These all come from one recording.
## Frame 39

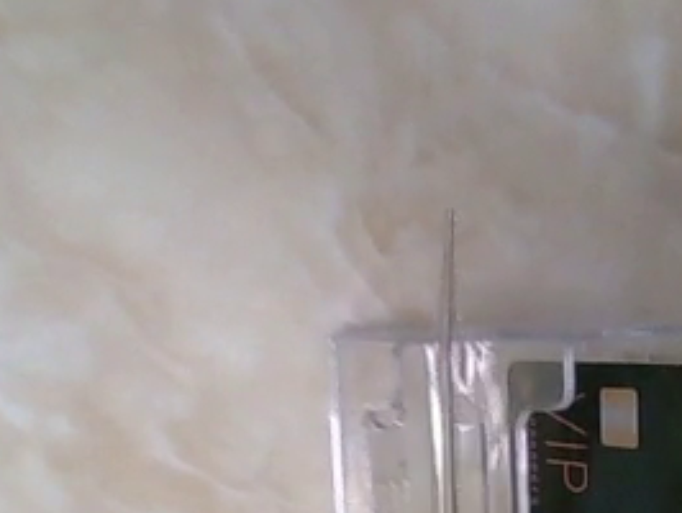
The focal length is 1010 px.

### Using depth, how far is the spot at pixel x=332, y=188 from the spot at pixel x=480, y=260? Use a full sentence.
A straight line from the spot at pixel x=332, y=188 to the spot at pixel x=480, y=260 would be 4 cm long.

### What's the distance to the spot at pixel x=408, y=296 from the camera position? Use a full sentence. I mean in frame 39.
From where the picture was taken, the spot at pixel x=408, y=296 is about 22 cm away.

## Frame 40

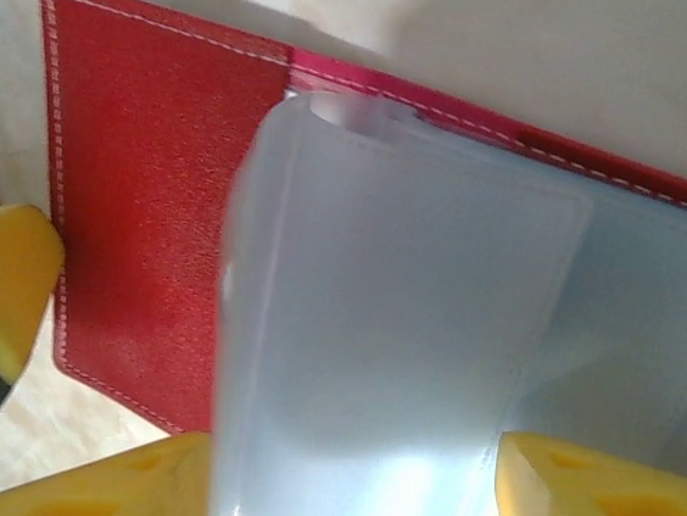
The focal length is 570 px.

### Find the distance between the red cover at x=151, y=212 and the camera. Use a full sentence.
Looking through the camera, the red cover at x=151, y=212 is about 13 cm away.

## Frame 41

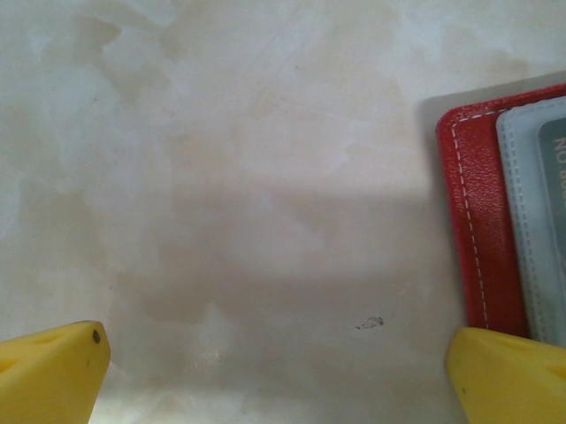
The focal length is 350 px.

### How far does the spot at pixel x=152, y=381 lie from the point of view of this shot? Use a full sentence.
The distance from the camera to the spot at pixel x=152, y=381 comes out to 10 cm.

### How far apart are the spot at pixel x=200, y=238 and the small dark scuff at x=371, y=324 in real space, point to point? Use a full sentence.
The spot at pixel x=200, y=238 and the small dark scuff at x=371, y=324 sit about 5 cm from each other.

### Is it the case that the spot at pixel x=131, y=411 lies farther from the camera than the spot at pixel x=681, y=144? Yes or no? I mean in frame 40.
yes

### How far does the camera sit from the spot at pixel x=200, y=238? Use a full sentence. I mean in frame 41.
The range from the camera to the spot at pixel x=200, y=238 is 10 cm.

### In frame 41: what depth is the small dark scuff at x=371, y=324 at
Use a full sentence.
The small dark scuff at x=371, y=324 lies at roughly 9 cm from the camera.

